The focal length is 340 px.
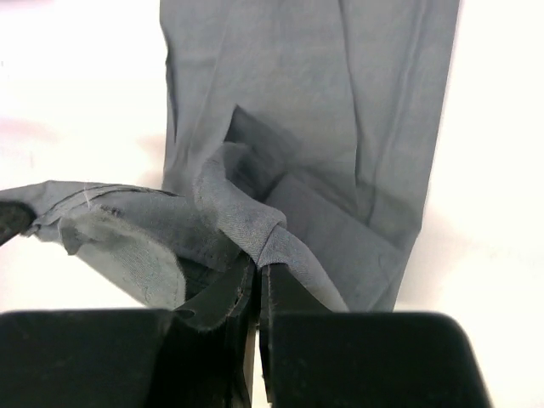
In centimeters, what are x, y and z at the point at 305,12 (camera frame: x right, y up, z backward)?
(2.6, 15.8, -27.1)

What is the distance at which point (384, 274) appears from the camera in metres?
0.264

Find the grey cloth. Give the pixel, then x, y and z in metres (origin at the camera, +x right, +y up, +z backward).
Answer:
(340, 84), at (0.053, 0.097, -0.268)

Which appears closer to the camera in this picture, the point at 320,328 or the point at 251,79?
the point at 320,328

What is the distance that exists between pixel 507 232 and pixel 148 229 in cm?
23.9

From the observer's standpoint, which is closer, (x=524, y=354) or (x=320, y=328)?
(x=320, y=328)

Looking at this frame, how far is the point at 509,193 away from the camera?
0.233 meters

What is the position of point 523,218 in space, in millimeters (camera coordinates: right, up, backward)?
(174, -8, -232)

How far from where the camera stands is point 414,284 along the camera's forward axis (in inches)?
10.34

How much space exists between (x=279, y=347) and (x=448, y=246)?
256 mm

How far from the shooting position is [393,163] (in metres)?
0.259

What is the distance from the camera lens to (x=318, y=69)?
10.73 inches

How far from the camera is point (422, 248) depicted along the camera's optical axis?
25.8cm

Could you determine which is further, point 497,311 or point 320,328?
point 497,311

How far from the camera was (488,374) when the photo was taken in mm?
250

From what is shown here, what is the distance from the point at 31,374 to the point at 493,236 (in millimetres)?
277

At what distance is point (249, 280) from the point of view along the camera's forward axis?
0.100m

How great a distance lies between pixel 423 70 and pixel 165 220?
0.693 ft
